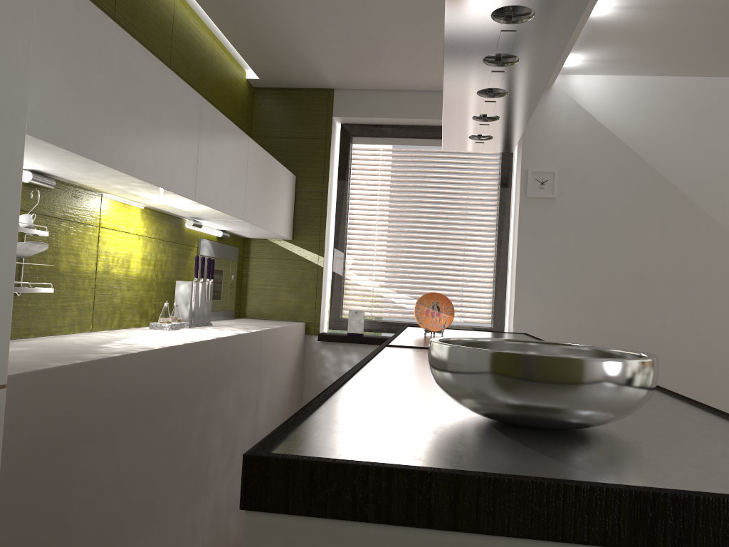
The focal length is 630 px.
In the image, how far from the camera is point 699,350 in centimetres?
383

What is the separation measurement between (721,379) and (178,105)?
3439 mm

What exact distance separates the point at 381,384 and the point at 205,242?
8.47ft

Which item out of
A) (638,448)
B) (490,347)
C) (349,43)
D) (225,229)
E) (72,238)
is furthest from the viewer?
(225,229)

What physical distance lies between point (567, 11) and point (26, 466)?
1600mm

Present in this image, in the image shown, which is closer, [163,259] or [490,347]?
[490,347]

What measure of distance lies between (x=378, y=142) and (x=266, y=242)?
1.04 metres

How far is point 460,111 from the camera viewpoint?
2321 mm

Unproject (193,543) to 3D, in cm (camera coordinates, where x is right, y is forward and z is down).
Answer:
(-65, 240, 103)

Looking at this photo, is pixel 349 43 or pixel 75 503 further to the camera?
pixel 349 43

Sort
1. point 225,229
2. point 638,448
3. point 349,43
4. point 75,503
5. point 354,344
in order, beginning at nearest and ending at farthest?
point 638,448, point 75,503, point 349,43, point 225,229, point 354,344

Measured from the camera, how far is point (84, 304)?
2402 millimetres

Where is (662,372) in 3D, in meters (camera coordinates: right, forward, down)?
(1.82, 3.85, 0.60)

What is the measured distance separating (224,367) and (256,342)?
457 millimetres

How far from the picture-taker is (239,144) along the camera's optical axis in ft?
10.1

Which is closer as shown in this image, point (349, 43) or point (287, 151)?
point (349, 43)

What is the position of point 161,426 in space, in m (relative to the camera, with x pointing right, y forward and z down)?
(-0.66, 2.06, 0.50)

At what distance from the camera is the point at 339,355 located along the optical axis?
165 inches

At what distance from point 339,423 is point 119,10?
92.4 inches

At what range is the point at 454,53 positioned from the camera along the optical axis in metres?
1.77

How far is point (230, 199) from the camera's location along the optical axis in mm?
2982

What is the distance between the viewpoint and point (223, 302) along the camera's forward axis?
391 centimetres

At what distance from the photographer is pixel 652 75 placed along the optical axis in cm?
392
